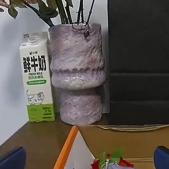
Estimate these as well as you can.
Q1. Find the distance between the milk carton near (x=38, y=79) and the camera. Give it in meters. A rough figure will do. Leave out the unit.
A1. 0.50

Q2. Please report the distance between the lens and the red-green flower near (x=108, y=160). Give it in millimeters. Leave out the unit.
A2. 272

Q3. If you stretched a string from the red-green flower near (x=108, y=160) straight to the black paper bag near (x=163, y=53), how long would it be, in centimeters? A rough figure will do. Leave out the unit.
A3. 27

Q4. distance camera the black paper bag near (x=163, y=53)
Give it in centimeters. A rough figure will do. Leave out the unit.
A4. 41

